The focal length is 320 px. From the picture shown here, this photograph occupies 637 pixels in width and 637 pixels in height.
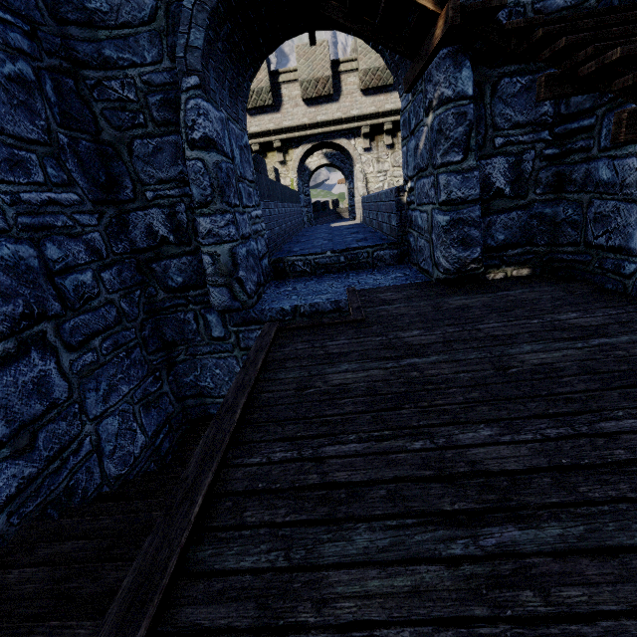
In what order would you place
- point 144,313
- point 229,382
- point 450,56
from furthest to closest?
point 229,382 → point 144,313 → point 450,56

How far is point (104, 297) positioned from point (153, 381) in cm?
149

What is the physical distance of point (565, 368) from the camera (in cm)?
226

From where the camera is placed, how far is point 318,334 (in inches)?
138

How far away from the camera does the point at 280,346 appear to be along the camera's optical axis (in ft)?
10.9

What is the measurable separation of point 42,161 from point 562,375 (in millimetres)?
5185

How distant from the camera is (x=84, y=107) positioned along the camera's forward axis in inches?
155

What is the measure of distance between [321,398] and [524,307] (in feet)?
8.43

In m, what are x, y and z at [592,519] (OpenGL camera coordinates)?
(1.09, -0.80, -1.27)

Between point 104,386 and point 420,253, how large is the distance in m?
5.00

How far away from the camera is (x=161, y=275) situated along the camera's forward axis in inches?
187

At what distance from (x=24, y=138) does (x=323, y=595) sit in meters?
4.58

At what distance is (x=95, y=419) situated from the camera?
3.66 metres

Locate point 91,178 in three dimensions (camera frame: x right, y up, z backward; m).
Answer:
(-2.87, 1.76, -4.02)

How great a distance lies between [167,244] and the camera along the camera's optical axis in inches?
181

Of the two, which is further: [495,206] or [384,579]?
[495,206]

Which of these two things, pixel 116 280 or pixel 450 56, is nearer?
pixel 450 56

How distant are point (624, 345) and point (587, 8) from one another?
3.69 metres

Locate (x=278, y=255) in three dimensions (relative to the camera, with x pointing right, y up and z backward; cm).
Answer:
(-87, 137, -689)

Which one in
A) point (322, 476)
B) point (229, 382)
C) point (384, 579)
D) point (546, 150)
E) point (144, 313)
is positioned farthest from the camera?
point (229, 382)

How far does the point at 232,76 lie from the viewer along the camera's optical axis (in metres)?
4.77

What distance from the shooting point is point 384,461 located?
1.69 metres

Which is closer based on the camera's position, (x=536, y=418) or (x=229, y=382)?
(x=536, y=418)
